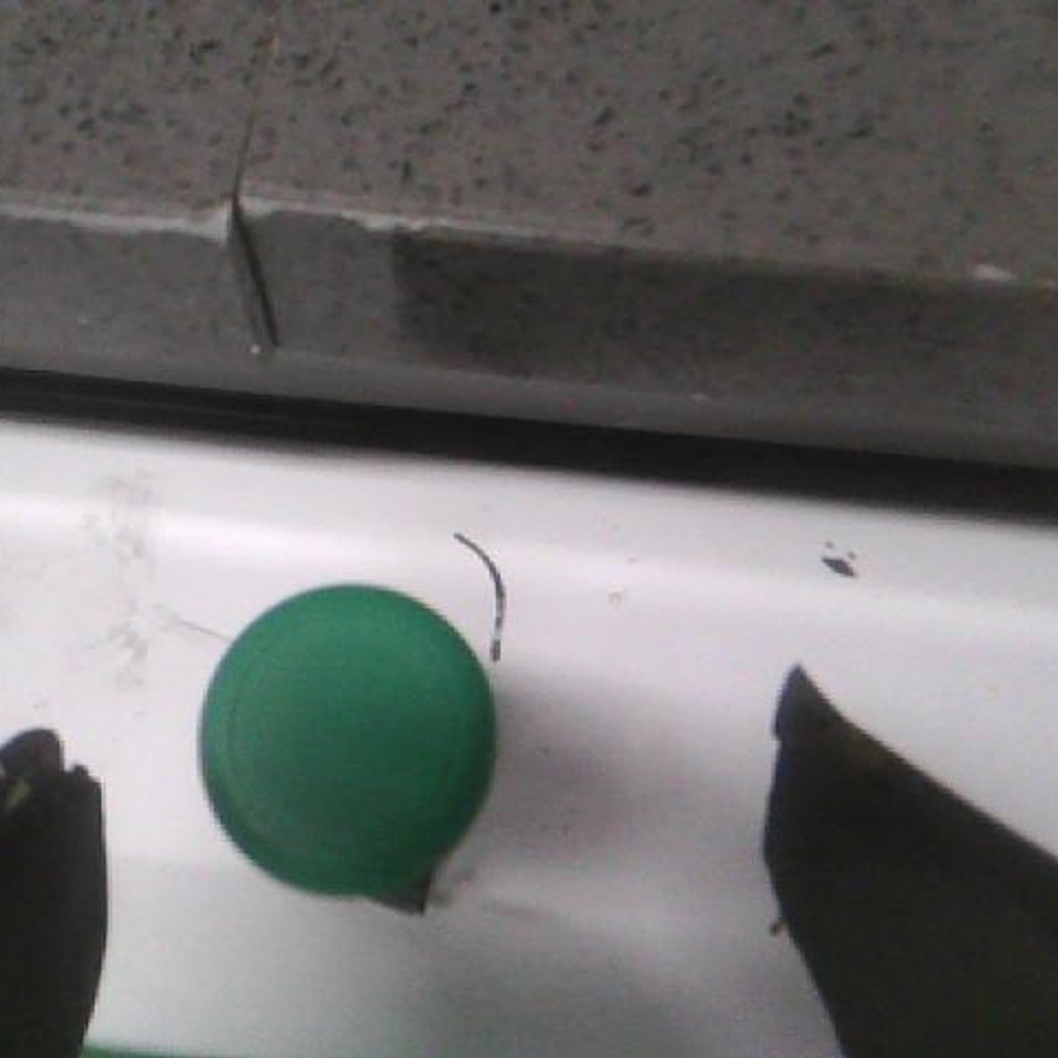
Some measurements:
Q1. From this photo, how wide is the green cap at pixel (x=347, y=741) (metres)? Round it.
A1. The green cap at pixel (x=347, y=741): about 0.04 metres.

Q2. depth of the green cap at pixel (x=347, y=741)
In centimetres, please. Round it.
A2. Maybe 14 centimetres.

